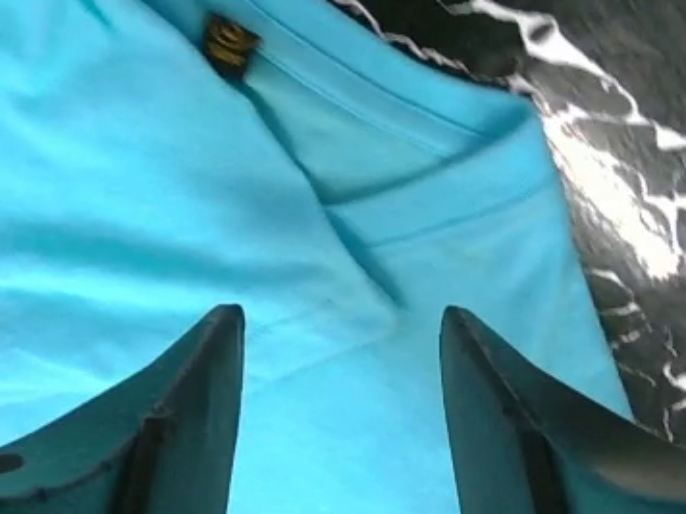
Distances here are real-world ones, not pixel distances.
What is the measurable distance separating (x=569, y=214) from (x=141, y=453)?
0.16 metres

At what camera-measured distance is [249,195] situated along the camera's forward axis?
0.754ft

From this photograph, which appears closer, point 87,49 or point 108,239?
point 87,49

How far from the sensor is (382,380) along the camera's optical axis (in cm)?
25.1

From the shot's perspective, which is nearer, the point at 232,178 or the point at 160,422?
the point at 160,422

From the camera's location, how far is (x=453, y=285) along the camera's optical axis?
0.766ft

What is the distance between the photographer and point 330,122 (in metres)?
0.22

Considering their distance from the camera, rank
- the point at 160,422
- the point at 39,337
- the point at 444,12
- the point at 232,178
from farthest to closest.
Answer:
the point at 39,337 → the point at 232,178 → the point at 444,12 → the point at 160,422

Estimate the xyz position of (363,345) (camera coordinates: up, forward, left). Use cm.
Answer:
(-2.8, 24.6, -0.7)

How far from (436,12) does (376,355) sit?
0.357 feet

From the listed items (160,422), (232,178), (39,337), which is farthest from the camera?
(39,337)

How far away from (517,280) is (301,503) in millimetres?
118

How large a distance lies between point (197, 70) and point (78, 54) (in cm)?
3.6

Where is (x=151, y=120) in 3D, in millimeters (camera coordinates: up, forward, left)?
(41, 224, 57)

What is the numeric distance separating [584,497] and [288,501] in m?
0.23

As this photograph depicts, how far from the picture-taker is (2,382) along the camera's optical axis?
272mm

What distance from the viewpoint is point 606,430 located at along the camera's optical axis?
0.284ft

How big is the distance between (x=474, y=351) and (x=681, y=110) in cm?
12.7

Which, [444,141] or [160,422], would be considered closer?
[160,422]

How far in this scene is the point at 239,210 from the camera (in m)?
0.23

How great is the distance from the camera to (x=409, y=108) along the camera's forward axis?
216 millimetres

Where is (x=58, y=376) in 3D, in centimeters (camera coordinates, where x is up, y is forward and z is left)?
(-4.2, 26.6, 9.9)

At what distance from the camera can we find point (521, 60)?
0.21m
